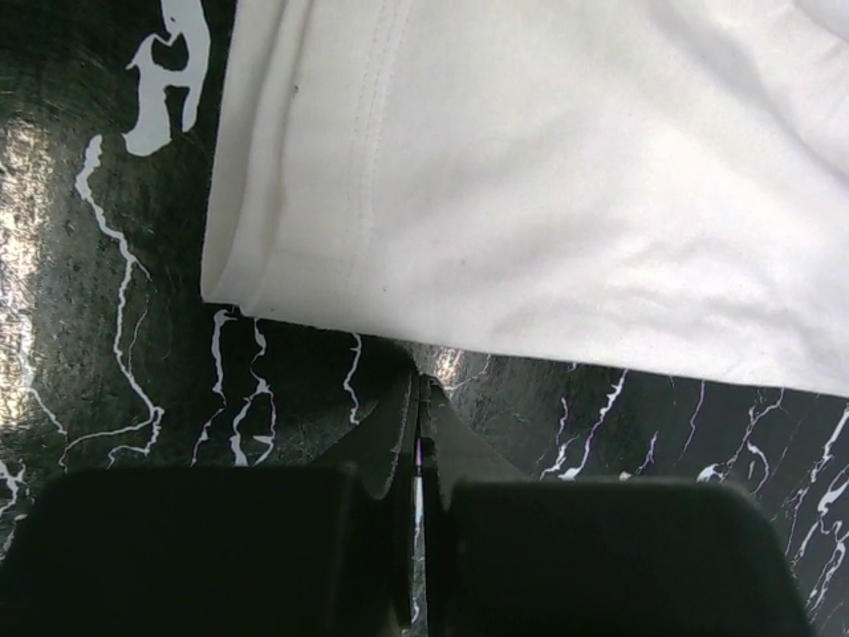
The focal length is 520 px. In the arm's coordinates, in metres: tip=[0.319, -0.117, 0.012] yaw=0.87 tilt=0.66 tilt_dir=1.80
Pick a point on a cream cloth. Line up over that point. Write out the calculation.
Cream cloth: pixel (605, 182)
Going straight down, the gripper lands at: (419, 390)
Offset right in the image ~ 0.060 m
Offset up in the image ~ 0.056 m
Image right, in the arm's axes = (cos(yaw), sin(yaw)) = (cos(0.87), sin(0.87)) = (0.645, 0.764)
Image up, in the arm's axes = (-sin(yaw), cos(yaw)) = (-0.764, 0.645)
Move = offset right * image right + offset up * image up = 0.060 * (0.645, 0.764) + 0.056 * (-0.764, 0.645) = (-0.004, 0.082) m
Goal = tip + move = (0.319, -0.117) + (-0.004, 0.082) = (0.315, -0.035) m
Distance to move = sqrt((-0.004)**2 + 0.082**2) = 0.082 m
Lined up before the move (within 0.02 m)? 0.082 >= 0.02, so no
